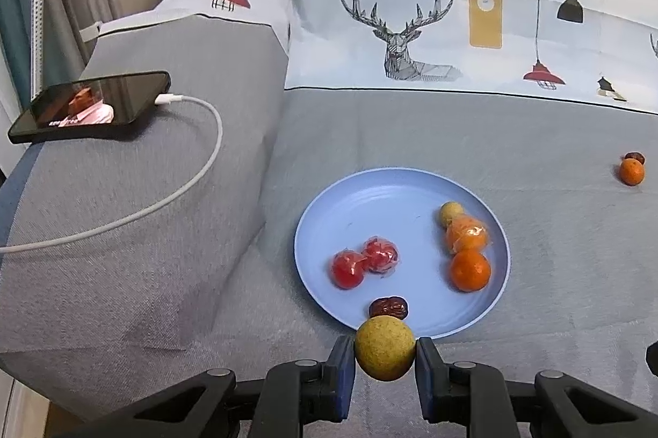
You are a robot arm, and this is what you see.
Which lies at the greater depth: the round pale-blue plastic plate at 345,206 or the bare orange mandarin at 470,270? The round pale-blue plastic plate.
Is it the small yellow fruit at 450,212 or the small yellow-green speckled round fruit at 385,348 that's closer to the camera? The small yellow-green speckled round fruit.
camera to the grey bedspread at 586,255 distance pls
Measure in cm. 39.9 centimeters.
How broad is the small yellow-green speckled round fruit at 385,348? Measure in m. 0.021 meters.
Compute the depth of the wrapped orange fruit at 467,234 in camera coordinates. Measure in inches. 14.5 inches.
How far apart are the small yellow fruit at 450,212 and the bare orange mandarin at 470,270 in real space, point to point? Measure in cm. 7.3 centimeters.
